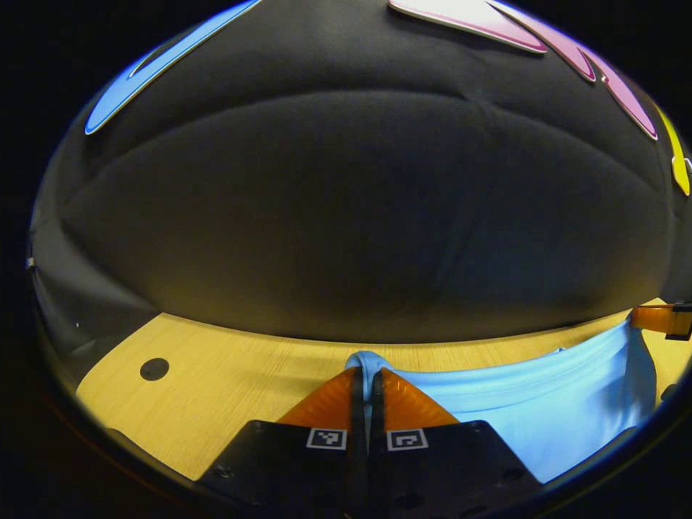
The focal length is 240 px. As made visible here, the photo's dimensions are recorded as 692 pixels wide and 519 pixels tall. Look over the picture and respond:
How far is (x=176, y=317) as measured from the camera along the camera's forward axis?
0.942ft

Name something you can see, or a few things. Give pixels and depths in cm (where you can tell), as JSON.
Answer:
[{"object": "light blue shirt", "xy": [544, 411]}, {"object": "wooden table", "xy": [227, 389], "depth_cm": 17.3}]

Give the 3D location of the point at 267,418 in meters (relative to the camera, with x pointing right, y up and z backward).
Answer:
(-0.073, -0.154, -0.146)

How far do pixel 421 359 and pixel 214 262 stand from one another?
22.6 cm

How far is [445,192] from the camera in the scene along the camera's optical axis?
0.126 m

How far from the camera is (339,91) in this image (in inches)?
3.79

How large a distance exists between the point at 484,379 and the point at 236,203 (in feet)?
0.869

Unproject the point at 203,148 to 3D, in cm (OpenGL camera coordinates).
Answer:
(-10.1, 8.7, -12.0)

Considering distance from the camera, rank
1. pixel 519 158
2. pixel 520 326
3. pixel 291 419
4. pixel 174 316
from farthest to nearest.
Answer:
1. pixel 174 316
2. pixel 520 326
3. pixel 519 158
4. pixel 291 419

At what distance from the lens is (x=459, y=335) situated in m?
0.204

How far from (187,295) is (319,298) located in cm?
16.9

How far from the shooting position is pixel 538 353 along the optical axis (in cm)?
18.0

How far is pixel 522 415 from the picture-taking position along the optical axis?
0.108 m

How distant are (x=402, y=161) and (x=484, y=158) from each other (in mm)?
51

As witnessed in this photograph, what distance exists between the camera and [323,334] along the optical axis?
0.746 ft

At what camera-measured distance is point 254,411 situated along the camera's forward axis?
5.96 inches

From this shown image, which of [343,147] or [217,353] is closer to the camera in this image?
[343,147]

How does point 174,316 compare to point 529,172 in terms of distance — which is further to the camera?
point 174,316
